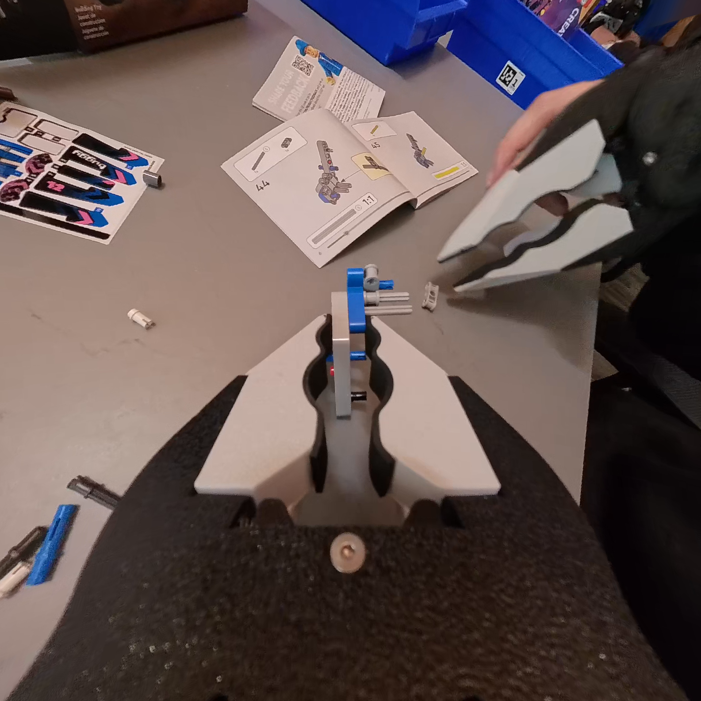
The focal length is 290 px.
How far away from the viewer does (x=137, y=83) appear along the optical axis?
0.21 meters

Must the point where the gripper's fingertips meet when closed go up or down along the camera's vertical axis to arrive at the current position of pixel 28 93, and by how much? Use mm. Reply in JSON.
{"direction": "up", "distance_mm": 143}

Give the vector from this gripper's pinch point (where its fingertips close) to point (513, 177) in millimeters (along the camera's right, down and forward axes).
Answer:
(95, -86, 19)

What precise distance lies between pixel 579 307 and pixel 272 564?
0.35m

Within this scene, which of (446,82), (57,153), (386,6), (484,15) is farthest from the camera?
(484,15)

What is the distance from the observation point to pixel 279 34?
0.31m

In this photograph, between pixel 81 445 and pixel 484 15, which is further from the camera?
pixel 484 15

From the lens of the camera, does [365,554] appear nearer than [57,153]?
Yes

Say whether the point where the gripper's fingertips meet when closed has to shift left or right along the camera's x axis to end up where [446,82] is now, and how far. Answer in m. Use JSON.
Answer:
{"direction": "right", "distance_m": 0.135}

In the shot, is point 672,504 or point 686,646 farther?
point 672,504

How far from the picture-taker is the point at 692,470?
0.636 feet

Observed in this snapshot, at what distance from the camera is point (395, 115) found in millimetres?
321

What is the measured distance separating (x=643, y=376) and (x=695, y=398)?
0.05 meters

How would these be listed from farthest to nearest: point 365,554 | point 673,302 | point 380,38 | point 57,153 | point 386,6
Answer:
point 380,38 > point 386,6 > point 673,302 > point 57,153 > point 365,554

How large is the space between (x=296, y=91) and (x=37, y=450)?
0.33 m

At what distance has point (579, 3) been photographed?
44.8 centimetres

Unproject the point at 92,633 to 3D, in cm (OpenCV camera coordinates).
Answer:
(-3.9, 4.2, 4.4)

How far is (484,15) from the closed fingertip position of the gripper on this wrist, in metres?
0.67

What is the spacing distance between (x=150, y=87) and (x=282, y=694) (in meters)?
0.33

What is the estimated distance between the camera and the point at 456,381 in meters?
0.09

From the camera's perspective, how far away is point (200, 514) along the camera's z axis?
59mm

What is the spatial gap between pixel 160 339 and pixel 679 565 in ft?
0.99

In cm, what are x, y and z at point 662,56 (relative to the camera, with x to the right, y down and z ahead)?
(15.1, -14.2, 14.2)

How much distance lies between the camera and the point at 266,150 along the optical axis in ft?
0.70

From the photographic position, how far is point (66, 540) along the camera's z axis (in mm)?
109

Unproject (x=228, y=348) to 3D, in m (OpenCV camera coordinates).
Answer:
(-0.066, -0.001, 0.159)

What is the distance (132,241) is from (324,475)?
0.16 meters
